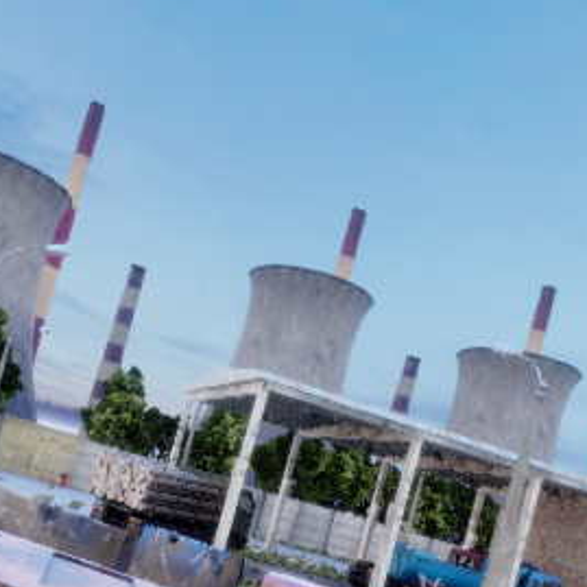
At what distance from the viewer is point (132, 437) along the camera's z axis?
53.5 metres

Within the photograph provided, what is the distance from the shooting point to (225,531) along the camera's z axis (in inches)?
1007

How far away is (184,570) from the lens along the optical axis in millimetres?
9061

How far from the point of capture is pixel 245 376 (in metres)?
28.3

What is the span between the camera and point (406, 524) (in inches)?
2179

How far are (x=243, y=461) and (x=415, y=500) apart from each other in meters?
33.4

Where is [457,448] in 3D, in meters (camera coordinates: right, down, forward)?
(6.66, 6.68, 29.52)

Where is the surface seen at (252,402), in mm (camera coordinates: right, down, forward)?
(-2247, 5855, 35809)

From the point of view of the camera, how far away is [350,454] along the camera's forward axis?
60.1m

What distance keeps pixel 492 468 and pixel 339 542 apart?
2475 centimetres

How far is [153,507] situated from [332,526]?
3192cm

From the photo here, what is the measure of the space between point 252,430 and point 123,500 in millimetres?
5880

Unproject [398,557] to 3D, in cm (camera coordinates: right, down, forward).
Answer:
(484, 1246, 3176)

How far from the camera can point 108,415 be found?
60.1 meters

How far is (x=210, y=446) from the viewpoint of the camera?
54996 mm

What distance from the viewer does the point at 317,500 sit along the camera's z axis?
58.3 meters
